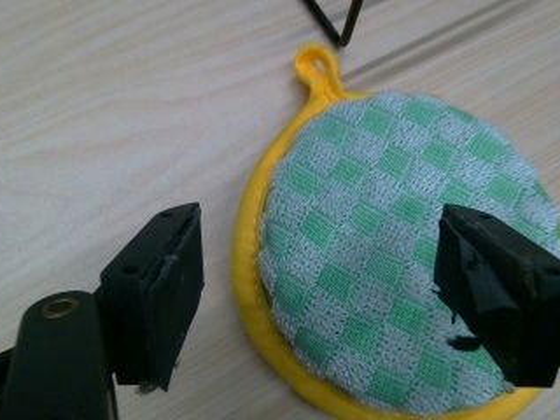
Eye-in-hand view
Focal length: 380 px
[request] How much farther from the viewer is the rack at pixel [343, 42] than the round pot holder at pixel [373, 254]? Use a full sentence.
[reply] Measured from the camera, the rack at pixel [343, 42] sits behind the round pot holder at pixel [373, 254] by 49 mm.
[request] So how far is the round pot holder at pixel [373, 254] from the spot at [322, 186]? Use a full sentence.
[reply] The vector from the round pot holder at pixel [373, 254] to the spot at [322, 186] has a length of 27 mm.
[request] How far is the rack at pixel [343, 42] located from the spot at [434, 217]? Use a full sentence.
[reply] The spot at [434, 217] lies at a distance from the rack at pixel [343, 42] of about 92 mm.
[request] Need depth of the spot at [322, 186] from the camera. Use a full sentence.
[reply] The photo places the spot at [322, 186] at a depth of 125 mm.
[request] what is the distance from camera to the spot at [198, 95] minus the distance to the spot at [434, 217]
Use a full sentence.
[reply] Seen from the camera, the spot at [198, 95] lies further off than the spot at [434, 217] by about 37 mm.
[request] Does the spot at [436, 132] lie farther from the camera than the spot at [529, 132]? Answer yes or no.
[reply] No
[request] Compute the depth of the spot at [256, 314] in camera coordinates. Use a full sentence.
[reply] The z-distance from the camera to the spot at [256, 314] is 128 mm.
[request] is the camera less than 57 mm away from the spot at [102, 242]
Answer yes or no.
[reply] No
